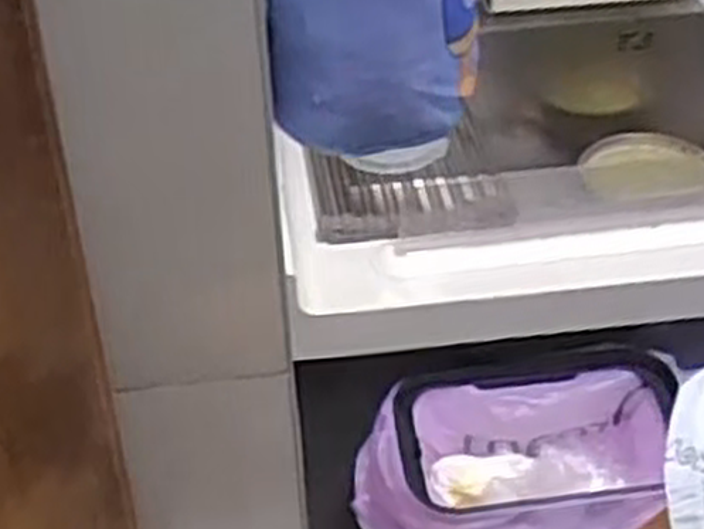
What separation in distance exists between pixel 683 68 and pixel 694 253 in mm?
451

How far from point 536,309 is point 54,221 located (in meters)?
0.573

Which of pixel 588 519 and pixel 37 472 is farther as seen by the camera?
pixel 588 519

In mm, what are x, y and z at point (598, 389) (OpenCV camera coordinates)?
(223, 112, 1023)

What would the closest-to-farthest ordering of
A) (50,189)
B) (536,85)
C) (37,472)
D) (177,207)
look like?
(50,189) → (37,472) → (177,207) → (536,85)

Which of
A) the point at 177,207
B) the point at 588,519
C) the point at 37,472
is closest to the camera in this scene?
the point at 37,472

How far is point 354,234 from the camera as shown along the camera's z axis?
3.254ft

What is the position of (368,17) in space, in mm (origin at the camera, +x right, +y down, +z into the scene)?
(8, -107, 494)

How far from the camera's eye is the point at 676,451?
0.439m

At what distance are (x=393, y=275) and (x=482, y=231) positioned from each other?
10.0 cm

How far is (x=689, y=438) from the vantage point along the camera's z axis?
17.19 inches

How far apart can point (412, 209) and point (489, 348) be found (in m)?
0.138

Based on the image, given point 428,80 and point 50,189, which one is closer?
point 50,189

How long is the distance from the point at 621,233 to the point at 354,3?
549 mm

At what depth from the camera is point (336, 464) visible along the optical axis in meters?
1.075

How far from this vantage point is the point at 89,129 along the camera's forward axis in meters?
0.679

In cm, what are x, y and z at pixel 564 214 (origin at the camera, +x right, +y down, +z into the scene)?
(18.5, -4.3, 98.6)

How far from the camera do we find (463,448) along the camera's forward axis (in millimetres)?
1040

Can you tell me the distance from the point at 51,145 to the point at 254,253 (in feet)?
1.220

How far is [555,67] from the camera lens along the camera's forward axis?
132.3 cm

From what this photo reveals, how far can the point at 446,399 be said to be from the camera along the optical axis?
3.358 ft

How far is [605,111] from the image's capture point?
53.96 inches

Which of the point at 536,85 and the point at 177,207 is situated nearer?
the point at 177,207
